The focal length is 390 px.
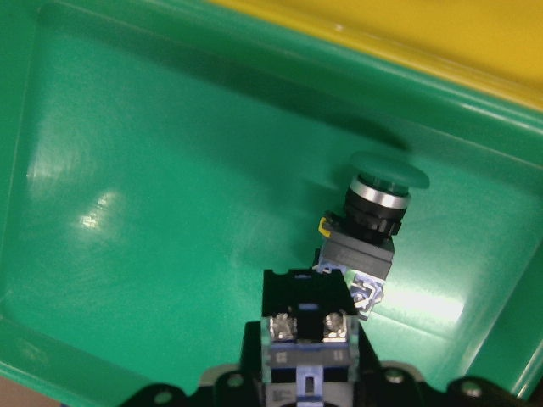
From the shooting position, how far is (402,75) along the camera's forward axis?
0.18m

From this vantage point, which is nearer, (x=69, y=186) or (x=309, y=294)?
(x=309, y=294)

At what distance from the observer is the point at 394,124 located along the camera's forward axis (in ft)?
0.67

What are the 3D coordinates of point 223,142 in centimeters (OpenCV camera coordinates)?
(-2.8, -3.5, 22.2)

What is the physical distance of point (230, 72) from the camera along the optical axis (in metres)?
0.21

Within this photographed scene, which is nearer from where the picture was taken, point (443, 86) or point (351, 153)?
point (443, 86)

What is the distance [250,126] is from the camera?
21.8 cm

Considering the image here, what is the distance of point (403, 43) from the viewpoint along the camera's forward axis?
20.2cm

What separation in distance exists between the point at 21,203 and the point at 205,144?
12.7 cm

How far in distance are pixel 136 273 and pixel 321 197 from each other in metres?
0.13

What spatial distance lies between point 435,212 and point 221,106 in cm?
13.1

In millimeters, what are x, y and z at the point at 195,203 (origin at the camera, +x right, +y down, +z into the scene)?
(-45, -1, 232)

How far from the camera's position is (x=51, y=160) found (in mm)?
238

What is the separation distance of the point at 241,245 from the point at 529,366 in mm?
164

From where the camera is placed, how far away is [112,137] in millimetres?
230

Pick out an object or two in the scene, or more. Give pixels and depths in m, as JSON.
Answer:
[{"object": "held button", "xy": [310, 326], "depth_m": 0.125}]

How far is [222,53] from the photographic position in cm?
20.3
